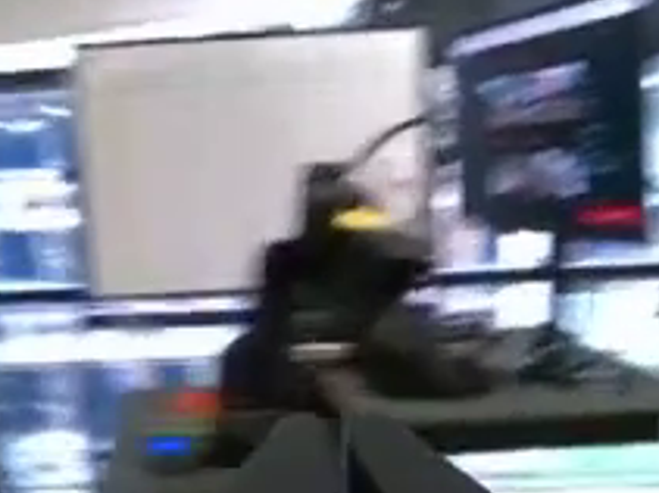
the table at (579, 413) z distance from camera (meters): 1.28
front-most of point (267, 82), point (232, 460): point (232, 460)
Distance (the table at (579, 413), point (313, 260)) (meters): 0.58
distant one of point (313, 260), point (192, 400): point (192, 400)
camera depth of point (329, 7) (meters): 3.56
